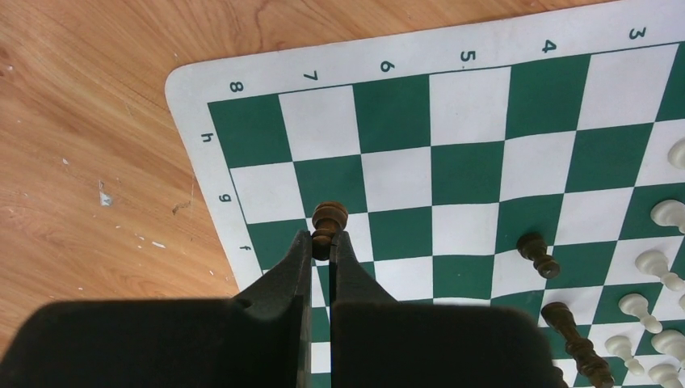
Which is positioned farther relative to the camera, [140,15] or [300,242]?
[140,15]

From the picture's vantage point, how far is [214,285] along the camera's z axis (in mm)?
240

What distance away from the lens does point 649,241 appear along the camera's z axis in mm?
207

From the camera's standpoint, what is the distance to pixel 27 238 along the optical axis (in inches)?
8.88

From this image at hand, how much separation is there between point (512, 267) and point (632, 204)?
0.074 meters

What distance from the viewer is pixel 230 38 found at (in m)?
0.162

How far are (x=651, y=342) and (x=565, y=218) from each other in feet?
0.458

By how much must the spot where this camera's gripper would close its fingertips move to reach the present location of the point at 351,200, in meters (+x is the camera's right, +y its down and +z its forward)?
(0.013, -0.014, 0.053)

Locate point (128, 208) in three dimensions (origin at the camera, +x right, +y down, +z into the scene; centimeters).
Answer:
(-12.9, 1.0, 21.1)

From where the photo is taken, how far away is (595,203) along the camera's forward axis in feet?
0.645

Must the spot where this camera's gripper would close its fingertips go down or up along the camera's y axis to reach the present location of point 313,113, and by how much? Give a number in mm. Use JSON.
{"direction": "up", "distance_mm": 59}

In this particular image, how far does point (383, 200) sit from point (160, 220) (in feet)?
0.451

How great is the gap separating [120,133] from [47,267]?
128 millimetres

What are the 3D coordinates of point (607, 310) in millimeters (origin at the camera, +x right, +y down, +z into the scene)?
(185, 82, 237)

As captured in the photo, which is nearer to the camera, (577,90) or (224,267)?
(577,90)

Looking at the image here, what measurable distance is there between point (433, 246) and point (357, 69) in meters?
0.116

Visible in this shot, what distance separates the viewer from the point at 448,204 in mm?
200

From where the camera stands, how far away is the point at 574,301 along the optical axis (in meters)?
0.234

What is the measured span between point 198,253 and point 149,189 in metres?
0.051

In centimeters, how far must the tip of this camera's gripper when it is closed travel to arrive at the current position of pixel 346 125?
6.3

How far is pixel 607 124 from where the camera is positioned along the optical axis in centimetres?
17.4

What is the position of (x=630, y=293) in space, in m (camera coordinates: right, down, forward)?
(0.193, 0.067, 0.228)

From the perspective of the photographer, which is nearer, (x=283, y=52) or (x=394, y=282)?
(x=283, y=52)

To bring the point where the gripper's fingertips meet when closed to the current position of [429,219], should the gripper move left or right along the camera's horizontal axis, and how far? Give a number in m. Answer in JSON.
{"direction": "right", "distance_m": 0.059}

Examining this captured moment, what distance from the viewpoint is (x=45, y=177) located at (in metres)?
0.203

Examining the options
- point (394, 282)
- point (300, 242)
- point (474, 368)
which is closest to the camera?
point (474, 368)

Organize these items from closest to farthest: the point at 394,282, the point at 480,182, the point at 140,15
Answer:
the point at 140,15
the point at 480,182
the point at 394,282
